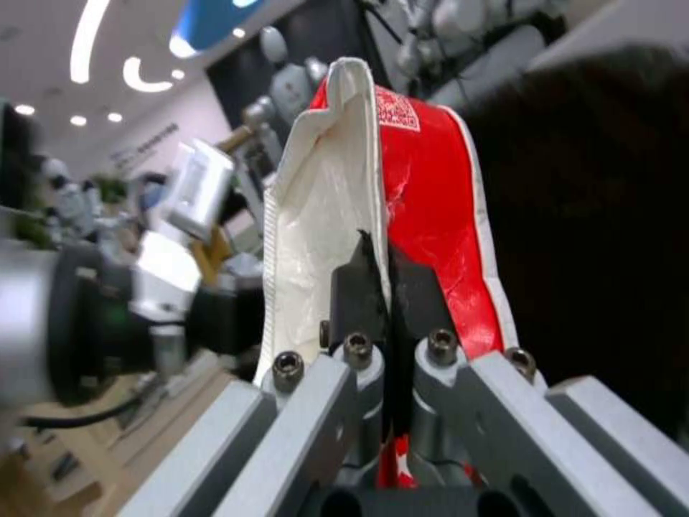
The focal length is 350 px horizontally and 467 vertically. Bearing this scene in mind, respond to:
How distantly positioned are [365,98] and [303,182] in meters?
0.046

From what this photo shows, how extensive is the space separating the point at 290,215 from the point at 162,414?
1722mm

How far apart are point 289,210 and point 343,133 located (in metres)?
0.040

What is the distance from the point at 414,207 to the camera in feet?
0.539

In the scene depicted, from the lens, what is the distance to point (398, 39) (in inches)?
82.73

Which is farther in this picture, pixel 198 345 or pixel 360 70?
pixel 198 345

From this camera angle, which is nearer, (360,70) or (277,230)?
(360,70)

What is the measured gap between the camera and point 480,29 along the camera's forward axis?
39.74 inches

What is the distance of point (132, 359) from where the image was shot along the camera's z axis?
0.625 feet

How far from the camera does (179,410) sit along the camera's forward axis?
1.514 meters

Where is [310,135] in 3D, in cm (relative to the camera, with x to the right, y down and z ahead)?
(-1.6, -4.3, 16.1)

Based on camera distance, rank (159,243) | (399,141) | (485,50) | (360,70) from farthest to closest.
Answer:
(485,50)
(159,243)
(399,141)
(360,70)

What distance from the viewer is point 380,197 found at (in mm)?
130

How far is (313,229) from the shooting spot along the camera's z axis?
6.60 inches

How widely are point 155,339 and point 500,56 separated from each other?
3.860 ft

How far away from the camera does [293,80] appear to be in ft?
8.284

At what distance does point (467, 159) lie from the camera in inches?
6.94

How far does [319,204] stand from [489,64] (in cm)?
109.7

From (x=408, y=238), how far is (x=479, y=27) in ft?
3.404

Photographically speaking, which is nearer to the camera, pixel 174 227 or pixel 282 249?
pixel 282 249

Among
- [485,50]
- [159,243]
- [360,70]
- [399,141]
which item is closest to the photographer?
[360,70]

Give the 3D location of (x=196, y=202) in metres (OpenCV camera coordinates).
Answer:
(-0.092, -0.026, 0.213)

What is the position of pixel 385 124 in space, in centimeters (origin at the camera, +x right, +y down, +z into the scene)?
(1.9, -4.8, 16.7)
